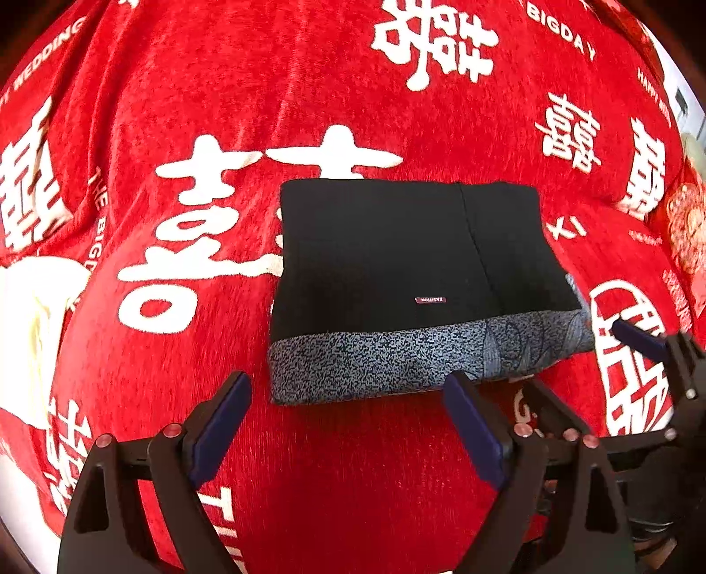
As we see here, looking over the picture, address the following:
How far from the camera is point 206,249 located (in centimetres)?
27.9

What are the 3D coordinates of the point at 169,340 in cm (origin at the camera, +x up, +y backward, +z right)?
(-3.8, -21.4, -16.7)

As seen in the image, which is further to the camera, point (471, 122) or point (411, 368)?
point (471, 122)

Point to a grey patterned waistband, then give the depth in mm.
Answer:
[397, 366], 148 mm

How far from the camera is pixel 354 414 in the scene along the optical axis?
189 mm

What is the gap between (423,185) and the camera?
0.234 metres

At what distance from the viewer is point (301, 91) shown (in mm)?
258

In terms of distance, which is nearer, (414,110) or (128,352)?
(128,352)

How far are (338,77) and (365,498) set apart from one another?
428 millimetres

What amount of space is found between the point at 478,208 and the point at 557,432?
202mm

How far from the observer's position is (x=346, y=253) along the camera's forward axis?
19.3cm

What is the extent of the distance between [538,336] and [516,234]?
0.338 ft

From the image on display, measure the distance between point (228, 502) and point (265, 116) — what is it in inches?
15.83

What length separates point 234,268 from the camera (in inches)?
10.25

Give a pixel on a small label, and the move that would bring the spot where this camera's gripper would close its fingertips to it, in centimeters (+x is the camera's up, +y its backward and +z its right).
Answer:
(430, 300), offset (3.4, -4.7, 5.7)

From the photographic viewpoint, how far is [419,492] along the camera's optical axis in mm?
155

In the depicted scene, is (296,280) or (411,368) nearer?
(411,368)

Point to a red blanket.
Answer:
(308, 88)

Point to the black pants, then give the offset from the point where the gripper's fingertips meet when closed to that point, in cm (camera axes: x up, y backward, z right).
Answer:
(397, 251), offset (7.0, -6.7, 3.8)

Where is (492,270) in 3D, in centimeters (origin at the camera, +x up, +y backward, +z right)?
(2.3, -19.3, 11.6)

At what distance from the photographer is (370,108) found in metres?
0.287
